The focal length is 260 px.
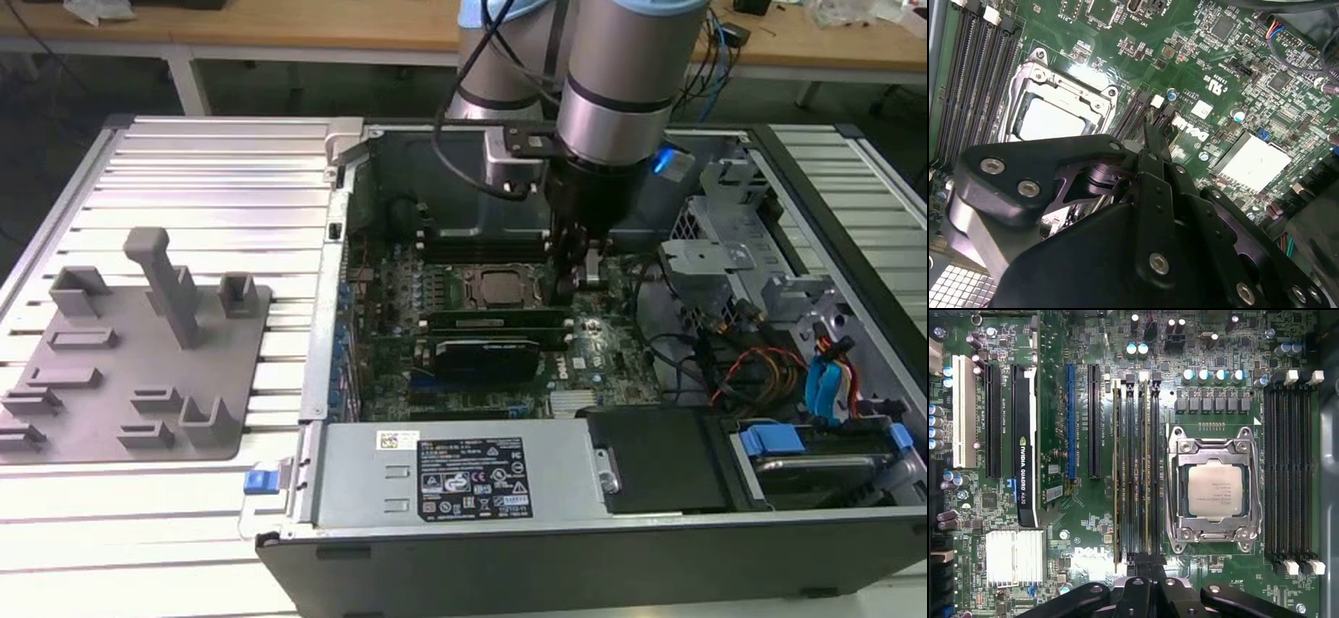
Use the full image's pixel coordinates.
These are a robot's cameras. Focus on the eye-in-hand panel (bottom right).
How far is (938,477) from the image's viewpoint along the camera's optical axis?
196 millimetres

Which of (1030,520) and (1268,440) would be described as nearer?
(1030,520)

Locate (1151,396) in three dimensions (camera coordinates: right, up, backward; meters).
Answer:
(0.016, 0.058, -0.205)

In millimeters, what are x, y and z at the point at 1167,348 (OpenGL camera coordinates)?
(28, 98, -207)

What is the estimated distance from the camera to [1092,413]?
0.204 metres

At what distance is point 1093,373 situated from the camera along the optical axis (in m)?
0.202

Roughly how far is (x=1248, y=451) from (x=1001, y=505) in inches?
8.08

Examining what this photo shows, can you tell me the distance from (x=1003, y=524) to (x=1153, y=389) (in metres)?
0.164

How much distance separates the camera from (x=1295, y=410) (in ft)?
0.675

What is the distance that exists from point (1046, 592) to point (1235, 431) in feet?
0.673

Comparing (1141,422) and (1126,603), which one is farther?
(1141,422)

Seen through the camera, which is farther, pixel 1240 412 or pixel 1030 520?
pixel 1240 412

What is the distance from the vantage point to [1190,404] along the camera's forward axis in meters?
0.202

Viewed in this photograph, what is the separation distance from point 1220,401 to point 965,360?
200mm

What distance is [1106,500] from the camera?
207 mm

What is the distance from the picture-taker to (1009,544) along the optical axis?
196 mm

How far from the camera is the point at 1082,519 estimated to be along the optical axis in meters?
0.207

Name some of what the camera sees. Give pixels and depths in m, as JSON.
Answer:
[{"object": "CPU socket", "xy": [1213, 490], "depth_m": 0.201}, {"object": "black graphics card", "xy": [1025, 451], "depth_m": 0.137}, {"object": "silver heatsink", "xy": [1016, 557], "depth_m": 0.197}]
